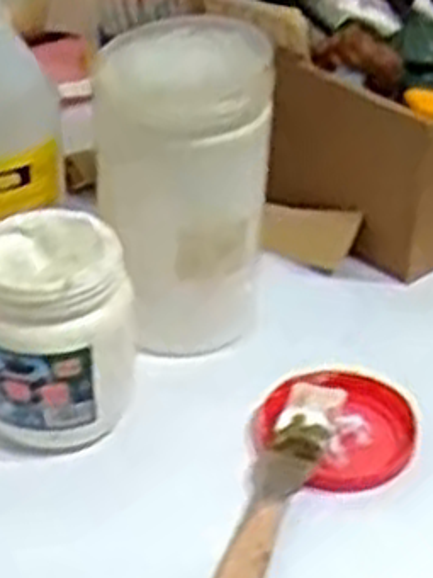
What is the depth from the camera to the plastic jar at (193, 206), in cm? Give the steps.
Edge pixels: (182, 15), (182, 355)
True size across the line of sight ~ 17.1 cm
Size in pixels = 355 - 15 = 340 px
Focal length ~ 1170 px
Distance from the camera = focal length * true size / size in pixels = 1170 * 17.1 / 340 = 58.8 cm
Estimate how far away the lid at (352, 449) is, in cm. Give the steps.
Edge pixels: (249, 430), (418, 430)
True size across the line of sight ~ 7.9 cm
Size in pixels = 418 - 249 = 169 px
Distance from the camera = focal length * true size / size in pixels = 1170 * 7.9 / 169 = 54.7 cm
